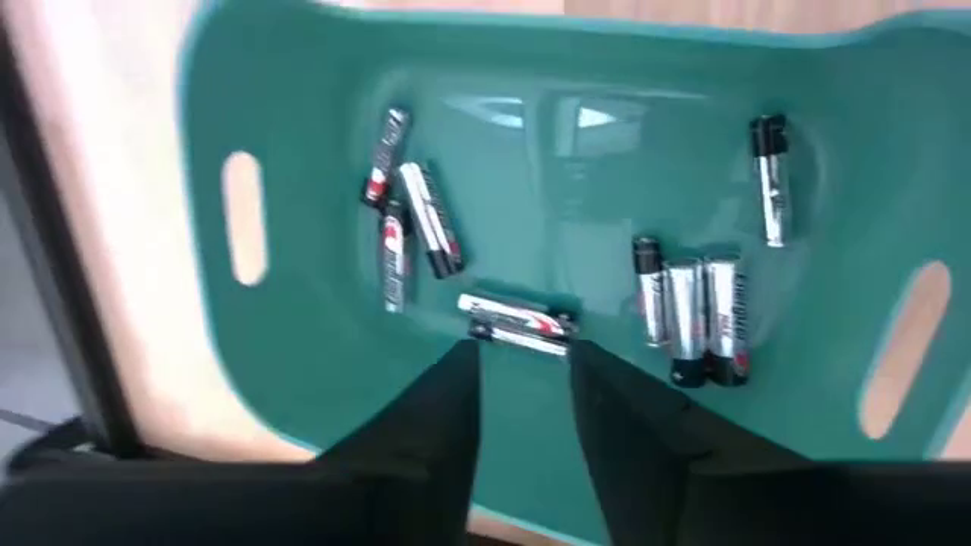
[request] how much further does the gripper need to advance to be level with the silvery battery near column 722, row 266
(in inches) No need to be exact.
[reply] 3 in or so.
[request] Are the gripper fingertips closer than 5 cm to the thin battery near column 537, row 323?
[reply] no
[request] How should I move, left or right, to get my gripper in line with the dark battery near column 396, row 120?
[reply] Left, judging by the image.
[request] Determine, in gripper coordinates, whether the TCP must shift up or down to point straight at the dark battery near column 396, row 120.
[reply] Move the gripper up.
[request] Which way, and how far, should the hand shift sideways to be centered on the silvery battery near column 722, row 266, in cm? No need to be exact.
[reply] 7 cm right, roughly.
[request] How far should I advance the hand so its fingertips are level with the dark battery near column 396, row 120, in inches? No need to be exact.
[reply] 4 in along the approach axis.
